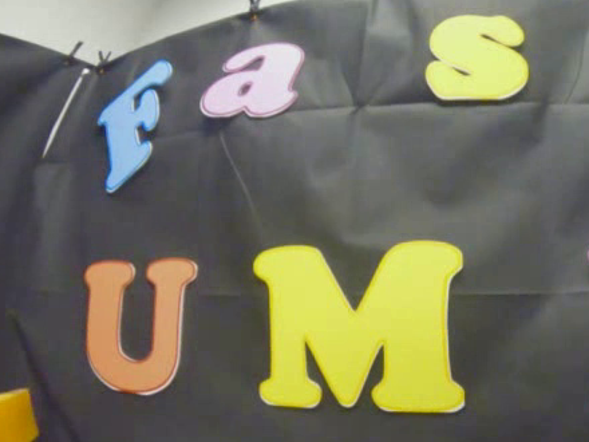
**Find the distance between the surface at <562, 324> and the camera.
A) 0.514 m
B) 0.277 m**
A)

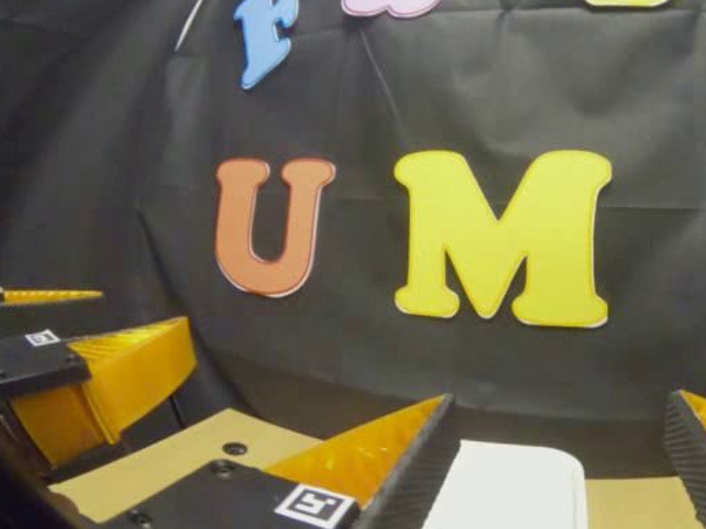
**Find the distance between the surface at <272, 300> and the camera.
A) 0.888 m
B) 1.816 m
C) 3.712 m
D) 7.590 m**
A)

